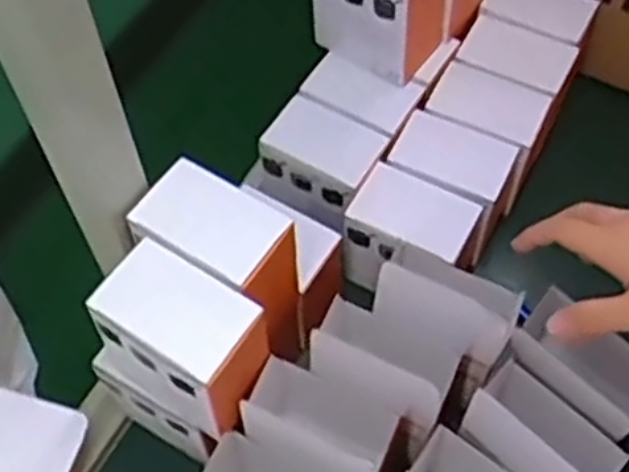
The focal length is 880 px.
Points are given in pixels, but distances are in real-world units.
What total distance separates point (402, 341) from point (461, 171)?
157mm

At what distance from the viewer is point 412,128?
76.4cm

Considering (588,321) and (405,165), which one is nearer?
(588,321)

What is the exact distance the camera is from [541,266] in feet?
2.168

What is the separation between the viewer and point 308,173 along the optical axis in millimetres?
757

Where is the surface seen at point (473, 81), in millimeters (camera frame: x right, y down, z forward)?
(142, -139, 796)

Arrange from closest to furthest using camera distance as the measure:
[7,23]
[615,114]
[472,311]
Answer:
[7,23]
[472,311]
[615,114]

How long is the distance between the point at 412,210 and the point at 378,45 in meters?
0.151

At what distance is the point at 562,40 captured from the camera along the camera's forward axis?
2.619 feet

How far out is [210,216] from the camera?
2.074ft

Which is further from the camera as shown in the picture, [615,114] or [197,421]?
[615,114]

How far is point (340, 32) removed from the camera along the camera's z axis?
77.4 centimetres

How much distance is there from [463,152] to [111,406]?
362 mm

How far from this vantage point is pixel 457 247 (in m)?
0.702

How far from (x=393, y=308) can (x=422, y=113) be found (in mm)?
199

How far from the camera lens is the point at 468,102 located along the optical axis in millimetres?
781

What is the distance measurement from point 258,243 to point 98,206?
0.116 metres

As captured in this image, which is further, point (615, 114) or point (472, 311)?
point (615, 114)

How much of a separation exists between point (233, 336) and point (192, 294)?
3.9 centimetres

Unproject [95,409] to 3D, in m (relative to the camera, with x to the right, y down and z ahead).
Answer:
(-0.181, 0.142, 0.726)

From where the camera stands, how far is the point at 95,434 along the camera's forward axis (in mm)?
724

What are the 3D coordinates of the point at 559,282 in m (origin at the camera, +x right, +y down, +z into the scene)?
(0.181, 0.034, 0.663)

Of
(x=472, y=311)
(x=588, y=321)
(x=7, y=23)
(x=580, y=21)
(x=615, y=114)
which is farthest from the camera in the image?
(x=615, y=114)
